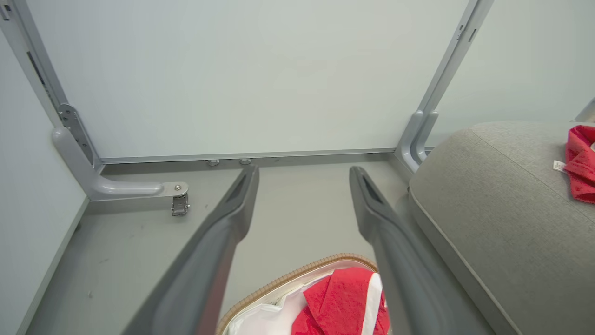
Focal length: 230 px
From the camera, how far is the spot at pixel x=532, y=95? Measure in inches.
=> 33.5 in
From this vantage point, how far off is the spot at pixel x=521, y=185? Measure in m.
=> 0.388 m
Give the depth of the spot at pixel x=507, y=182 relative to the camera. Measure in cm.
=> 40.6 cm
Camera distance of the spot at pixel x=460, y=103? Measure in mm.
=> 791 mm
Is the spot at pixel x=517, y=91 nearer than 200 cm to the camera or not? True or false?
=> True
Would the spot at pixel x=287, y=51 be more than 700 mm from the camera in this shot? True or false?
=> False
